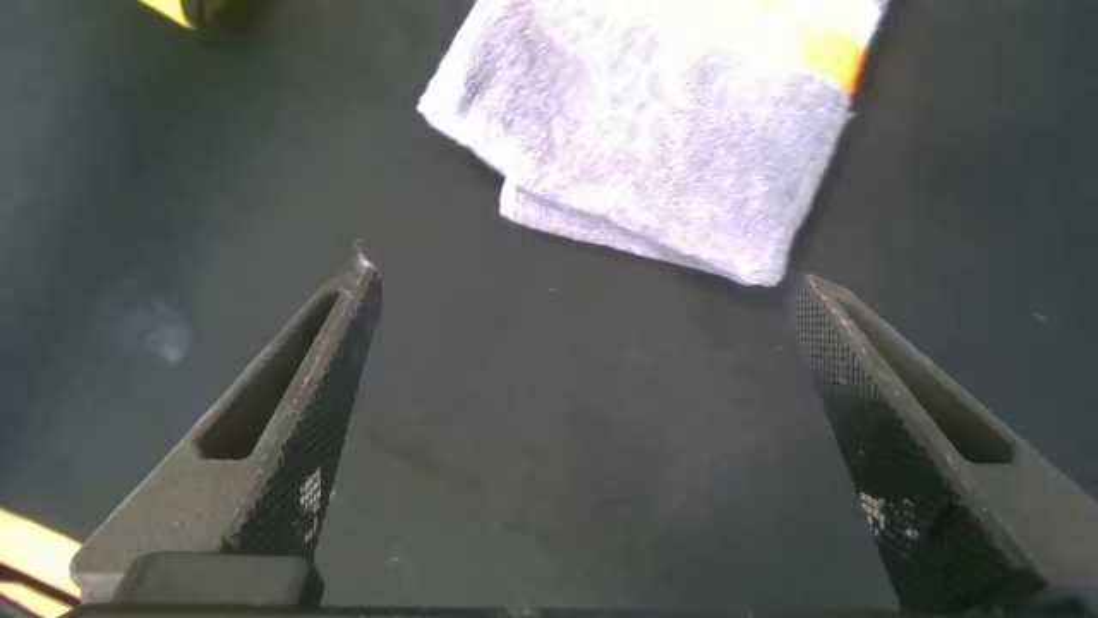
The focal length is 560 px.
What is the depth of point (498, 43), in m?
0.236
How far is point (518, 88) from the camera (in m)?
0.240
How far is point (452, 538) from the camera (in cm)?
30.6
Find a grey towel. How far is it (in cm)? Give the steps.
Location: (649, 110)
Edges: (450, 48), (833, 148)
Size in pixels = sqrt((833 - 450)^2 + (148 - 48)^2) = 396 px
True size ≈ 16.7 cm
Depth = focal length * true size / size in pixels = 560 * 16.7 / 396 = 23.6 cm
